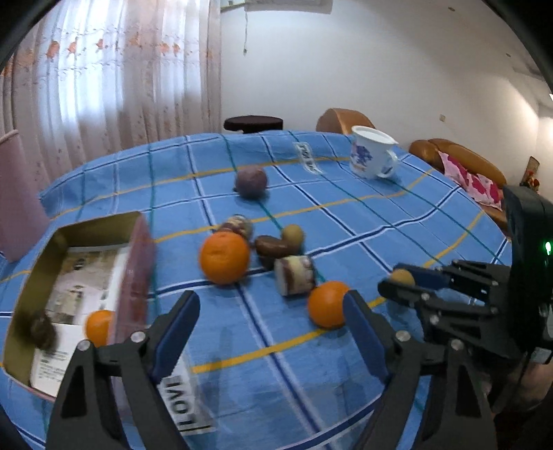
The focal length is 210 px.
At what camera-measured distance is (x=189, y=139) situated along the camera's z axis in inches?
14.45

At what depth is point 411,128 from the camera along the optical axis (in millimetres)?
2008

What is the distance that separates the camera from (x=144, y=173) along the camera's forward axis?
0.330 m

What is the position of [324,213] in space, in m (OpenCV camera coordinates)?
(0.074, -0.032, 0.283)

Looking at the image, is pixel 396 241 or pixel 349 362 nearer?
pixel 349 362

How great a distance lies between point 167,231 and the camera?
241mm

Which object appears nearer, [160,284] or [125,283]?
[125,283]

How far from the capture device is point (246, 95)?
2.067 meters

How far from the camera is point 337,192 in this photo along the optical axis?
13.26 inches

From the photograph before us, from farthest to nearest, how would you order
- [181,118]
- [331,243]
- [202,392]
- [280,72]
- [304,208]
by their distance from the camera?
1. [280,72]
2. [181,118]
3. [304,208]
4. [331,243]
5. [202,392]

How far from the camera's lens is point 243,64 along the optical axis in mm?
1820

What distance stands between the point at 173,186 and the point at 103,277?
20.1 cm

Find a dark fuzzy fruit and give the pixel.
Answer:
(41,331)

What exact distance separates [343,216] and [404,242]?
9.4 cm

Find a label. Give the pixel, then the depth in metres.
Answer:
[308, 158], 0.422 metres

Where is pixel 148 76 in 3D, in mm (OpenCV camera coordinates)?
(-822, -1085, 937)

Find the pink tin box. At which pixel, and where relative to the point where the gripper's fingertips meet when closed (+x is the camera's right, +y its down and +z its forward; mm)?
(135, 277), offset (-112, -1, 17)

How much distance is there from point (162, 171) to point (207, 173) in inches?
3.41

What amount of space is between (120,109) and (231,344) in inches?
56.74

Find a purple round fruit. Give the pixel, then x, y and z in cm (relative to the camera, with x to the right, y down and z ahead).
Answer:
[251, 182], at (-2.6, -7.5, 28.4)

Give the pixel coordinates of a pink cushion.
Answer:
(474,177)

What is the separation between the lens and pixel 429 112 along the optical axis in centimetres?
180.0
